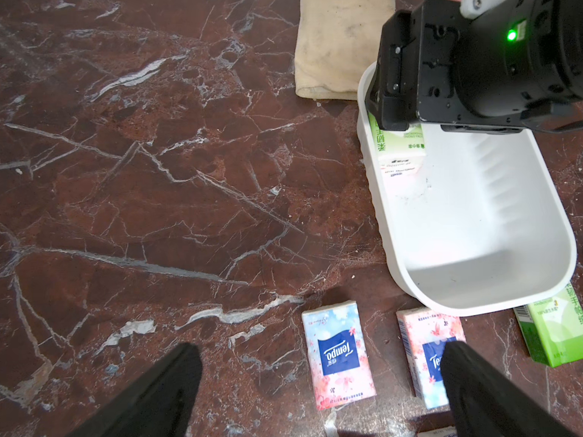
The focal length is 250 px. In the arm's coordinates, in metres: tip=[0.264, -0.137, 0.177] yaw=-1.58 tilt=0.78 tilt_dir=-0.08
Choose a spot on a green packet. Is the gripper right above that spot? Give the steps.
Green packet: pixel (552, 320)
Spot straight below the gripper: (308, 322)
Offset right in the image ≈ 0.231 m
Offset up in the image ≈ 0.000 m
Image right, in the arm's axes = (cos(yaw), sin(yaw)) = (cos(-1.58), sin(-1.58)) = (-0.009, -1.000)
Image up, in the arm's axes = (-sin(yaw), cos(yaw)) = (1.000, -0.009)
Move = offset right * image right + offset up * image up = 0.231 * (-0.009, -1.000) + 0.000 * (1.000, -0.009) = (-0.002, -0.231) m
Target = tip + move = (0.264, -0.137) + (-0.002, -0.231) = (0.262, -0.368) m
Length of the move = sqrt((-0.002)^2 + (-0.231)^2) = 0.231 m
Lined up (within 0.02 m)? 0.231 >= 0.02, so no
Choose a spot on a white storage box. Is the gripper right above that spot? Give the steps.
White storage box: pixel (476, 232)
Spot straight below the gripper: (308, 322)
Offset right in the image ≈ 0.190 m
Offset up in the image ≈ 0.086 m
Image right, in the arm's axes = (cos(yaw), sin(yaw)) = (cos(-1.58), sin(-1.58)) = (-0.009, -1.000)
Image up, in the arm's axes = (-sin(yaw), cos(yaw)) = (1.000, -0.009)
Move = offset right * image right + offset up * image up = 0.190 * (-0.009, -1.000) + 0.086 * (1.000, -0.009) = (0.084, -0.191) m
Target = tip + move = (0.264, -0.137) + (0.084, -0.191) = (0.348, -0.328) m
Length of the move = sqrt(0.084^2 + (-0.191)^2) = 0.209 m
Lined up (within 0.02 m)? 0.209 >= 0.02, so no
